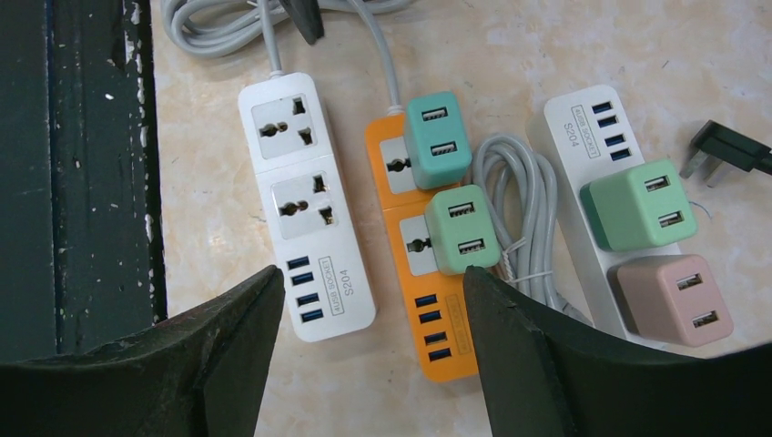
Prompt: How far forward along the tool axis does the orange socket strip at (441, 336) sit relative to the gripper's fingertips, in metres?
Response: Roughly 0.014 m

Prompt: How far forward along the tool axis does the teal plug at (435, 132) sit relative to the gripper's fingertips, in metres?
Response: Roughly 0.075 m

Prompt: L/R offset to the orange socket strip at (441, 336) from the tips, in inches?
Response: Right by 1.4 in

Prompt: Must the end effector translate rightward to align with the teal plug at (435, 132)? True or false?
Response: True

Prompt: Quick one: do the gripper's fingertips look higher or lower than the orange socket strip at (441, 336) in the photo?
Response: Higher

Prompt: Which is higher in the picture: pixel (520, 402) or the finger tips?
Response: The finger tips

